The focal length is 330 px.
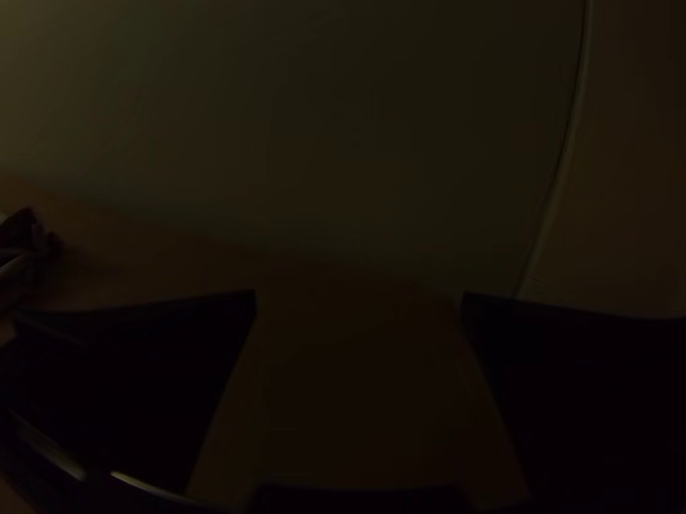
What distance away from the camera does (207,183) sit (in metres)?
0.538

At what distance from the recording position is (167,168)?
0.521 meters

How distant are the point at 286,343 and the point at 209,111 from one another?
0.412 metres

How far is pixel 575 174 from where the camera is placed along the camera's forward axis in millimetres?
568

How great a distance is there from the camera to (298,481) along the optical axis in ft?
0.602

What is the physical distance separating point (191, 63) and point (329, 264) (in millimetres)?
451

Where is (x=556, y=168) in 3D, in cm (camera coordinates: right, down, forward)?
(47.4, -18.5, 59.4)

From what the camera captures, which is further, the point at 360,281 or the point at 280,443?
the point at 360,281

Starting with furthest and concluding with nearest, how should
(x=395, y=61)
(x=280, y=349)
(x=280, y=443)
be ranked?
(x=395, y=61), (x=280, y=349), (x=280, y=443)

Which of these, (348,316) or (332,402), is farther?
(348,316)

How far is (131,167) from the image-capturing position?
510 millimetres

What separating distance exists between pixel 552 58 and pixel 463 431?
724 millimetres

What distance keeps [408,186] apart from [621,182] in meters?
0.469

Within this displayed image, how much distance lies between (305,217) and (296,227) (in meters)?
0.025

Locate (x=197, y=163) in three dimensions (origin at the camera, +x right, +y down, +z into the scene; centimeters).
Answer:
(-26.0, -16.0, 52.4)

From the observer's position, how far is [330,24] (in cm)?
46.0

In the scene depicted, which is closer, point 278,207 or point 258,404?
point 258,404

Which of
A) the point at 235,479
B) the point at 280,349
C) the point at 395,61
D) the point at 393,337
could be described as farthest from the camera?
the point at 395,61

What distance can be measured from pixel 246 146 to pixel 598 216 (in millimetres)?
717

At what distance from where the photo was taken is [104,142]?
485 millimetres

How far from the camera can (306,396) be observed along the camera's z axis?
270 mm

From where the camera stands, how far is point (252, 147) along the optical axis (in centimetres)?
52.5

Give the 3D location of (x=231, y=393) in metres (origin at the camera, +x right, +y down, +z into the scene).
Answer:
(-0.093, 0.116, 0.246)
